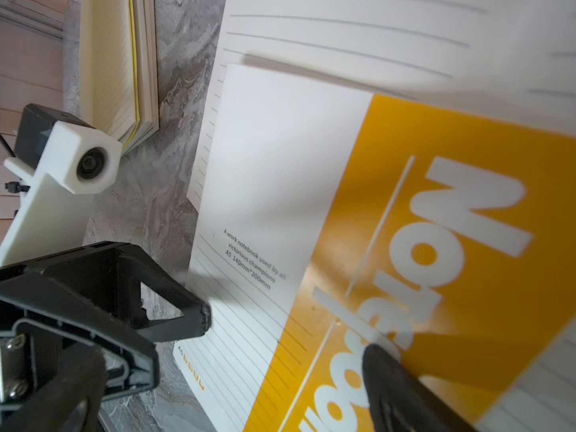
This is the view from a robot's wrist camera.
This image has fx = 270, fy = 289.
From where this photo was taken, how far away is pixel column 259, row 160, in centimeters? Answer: Its depth is about 13.4 centimeters.
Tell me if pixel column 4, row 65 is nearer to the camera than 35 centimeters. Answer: No
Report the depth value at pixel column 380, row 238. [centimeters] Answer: About 10.5 centimeters from the camera.
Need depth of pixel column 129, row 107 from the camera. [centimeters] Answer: It's 20.9 centimeters away.
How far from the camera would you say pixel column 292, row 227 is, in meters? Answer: Close to 0.126 meters.
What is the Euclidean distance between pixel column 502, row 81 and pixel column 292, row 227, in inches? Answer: approx 3.2 inches
